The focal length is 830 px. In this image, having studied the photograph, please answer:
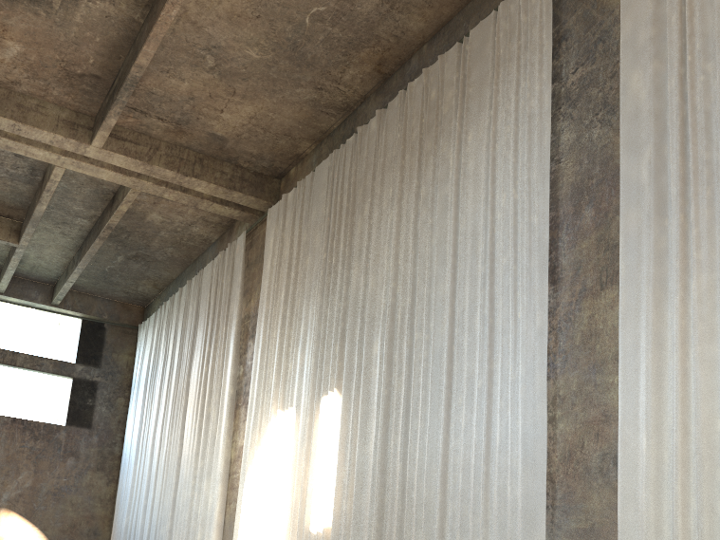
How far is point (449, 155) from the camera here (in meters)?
11.0

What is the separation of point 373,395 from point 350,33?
17.3 feet

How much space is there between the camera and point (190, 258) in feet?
67.3

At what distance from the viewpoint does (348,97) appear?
46.1ft

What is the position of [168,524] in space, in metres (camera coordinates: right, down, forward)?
(-4.07, 5.35, 16.98)

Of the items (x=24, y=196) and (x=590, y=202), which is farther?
(x=24, y=196)

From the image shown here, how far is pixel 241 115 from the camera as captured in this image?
14.7 metres

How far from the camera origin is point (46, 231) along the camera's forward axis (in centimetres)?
1957

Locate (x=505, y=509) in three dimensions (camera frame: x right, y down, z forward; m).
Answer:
(1.47, 2.39, 8.20)

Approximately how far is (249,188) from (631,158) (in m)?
9.36

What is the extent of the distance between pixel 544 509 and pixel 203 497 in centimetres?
937

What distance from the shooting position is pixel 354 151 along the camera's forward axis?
13.6 metres

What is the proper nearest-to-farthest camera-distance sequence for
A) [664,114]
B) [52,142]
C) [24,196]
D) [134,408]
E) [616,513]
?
[616,513] < [664,114] < [52,142] < [24,196] < [134,408]

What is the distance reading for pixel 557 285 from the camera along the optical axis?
8.76 meters

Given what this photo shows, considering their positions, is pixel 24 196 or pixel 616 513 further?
pixel 24 196

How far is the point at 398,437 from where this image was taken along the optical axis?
33.7 feet

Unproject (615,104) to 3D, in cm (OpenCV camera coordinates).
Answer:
(254, -161, 879)

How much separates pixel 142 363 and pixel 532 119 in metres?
15.2

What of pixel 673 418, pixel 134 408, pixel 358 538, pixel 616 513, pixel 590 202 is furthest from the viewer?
pixel 134 408

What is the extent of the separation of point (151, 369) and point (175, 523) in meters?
5.35

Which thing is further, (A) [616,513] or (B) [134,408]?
(B) [134,408]

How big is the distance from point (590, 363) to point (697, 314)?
1360 mm

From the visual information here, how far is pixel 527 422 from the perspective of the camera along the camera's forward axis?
8.28 m
